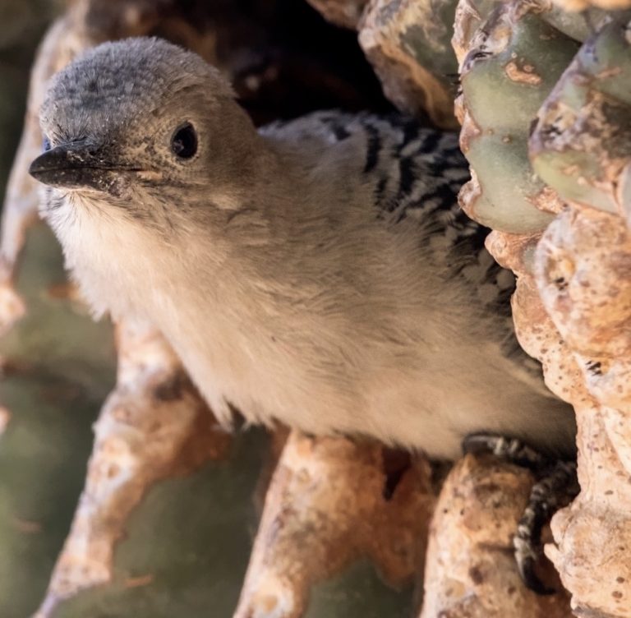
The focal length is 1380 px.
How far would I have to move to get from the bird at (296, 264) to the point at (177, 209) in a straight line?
2.0 cm.

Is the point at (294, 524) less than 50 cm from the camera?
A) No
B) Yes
B

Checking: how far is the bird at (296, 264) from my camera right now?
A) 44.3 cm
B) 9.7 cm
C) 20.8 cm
C

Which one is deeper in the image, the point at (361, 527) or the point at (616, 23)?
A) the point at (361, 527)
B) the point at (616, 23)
A

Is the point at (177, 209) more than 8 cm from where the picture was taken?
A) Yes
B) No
A

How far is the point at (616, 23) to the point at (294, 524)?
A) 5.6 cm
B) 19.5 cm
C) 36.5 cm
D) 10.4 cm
D

